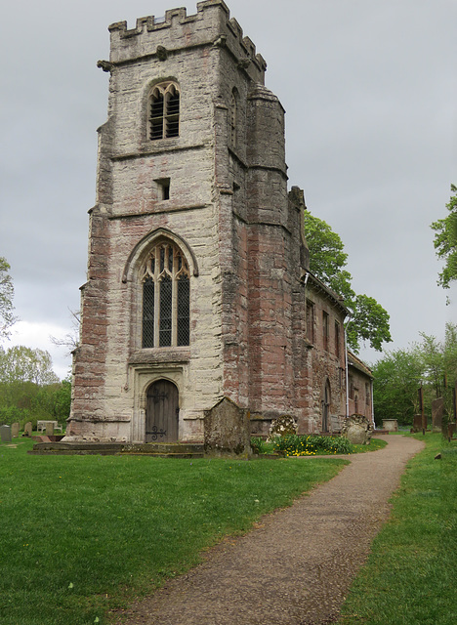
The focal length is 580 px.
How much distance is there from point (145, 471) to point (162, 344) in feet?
33.3

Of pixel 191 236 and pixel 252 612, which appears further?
pixel 191 236

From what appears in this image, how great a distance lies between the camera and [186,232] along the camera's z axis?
849 inches

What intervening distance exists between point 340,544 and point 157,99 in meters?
21.2

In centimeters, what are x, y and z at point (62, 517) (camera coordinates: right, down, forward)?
(-210, 260, 743)

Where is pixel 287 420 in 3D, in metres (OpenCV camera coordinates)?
(2.02, 3.68, 19.95)

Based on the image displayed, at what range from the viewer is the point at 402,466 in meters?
13.8

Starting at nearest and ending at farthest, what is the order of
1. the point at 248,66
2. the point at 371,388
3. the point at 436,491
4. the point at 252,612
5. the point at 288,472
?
1. the point at 252,612
2. the point at 436,491
3. the point at 288,472
4. the point at 248,66
5. the point at 371,388

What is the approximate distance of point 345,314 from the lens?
34969mm

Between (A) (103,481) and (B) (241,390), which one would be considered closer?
(A) (103,481)

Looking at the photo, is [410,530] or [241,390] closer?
[410,530]

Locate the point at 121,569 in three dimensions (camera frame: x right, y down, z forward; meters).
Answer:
(-1.04, 2.51, 5.71)

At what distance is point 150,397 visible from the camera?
2147cm

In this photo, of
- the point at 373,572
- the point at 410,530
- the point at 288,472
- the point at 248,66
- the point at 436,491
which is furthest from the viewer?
the point at 248,66

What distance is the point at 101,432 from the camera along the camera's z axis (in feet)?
68.6

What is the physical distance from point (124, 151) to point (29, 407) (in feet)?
118

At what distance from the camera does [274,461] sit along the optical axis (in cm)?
1391

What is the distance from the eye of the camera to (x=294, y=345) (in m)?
23.3

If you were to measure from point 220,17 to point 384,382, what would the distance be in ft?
122

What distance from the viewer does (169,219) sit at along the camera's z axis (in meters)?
22.0

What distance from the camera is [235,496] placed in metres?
9.32

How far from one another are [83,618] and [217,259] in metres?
16.7

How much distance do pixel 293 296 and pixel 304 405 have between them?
442cm
